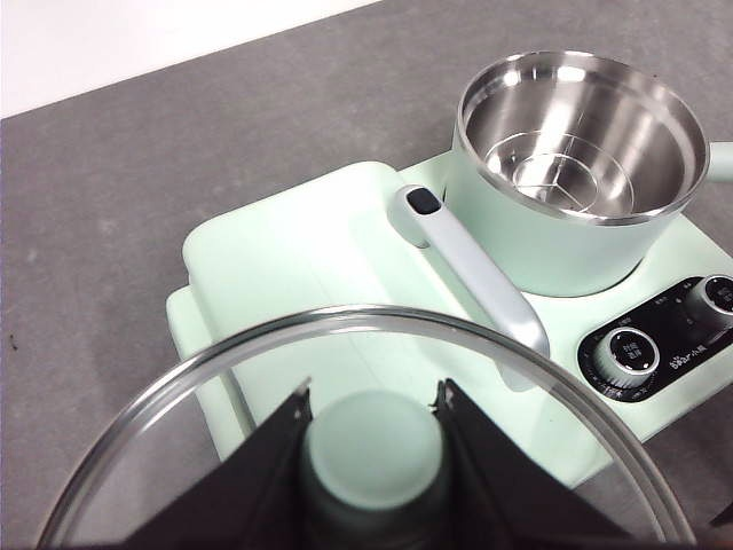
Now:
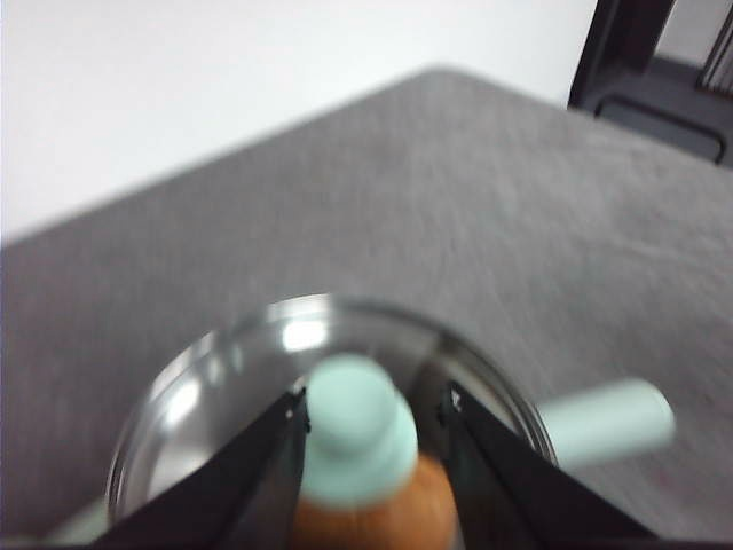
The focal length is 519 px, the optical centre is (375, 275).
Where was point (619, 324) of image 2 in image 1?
out of view
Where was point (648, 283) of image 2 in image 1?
out of view
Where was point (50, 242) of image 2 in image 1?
[342, 30]
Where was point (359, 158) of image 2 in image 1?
out of view
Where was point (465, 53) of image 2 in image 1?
out of view
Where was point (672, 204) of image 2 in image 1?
out of view
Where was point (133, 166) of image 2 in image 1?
out of view
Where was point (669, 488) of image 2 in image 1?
out of view
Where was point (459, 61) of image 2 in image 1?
out of view
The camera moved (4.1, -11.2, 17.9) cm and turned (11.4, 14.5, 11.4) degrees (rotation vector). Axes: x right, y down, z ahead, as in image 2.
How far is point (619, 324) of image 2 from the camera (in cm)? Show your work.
Match in image 1: out of view, so can't triangulate
Depth by eye ≈ 44.9 cm
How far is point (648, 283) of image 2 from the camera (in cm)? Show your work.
Match in image 1: out of view, so can't triangulate
Depth by eye ≈ 49.1 cm
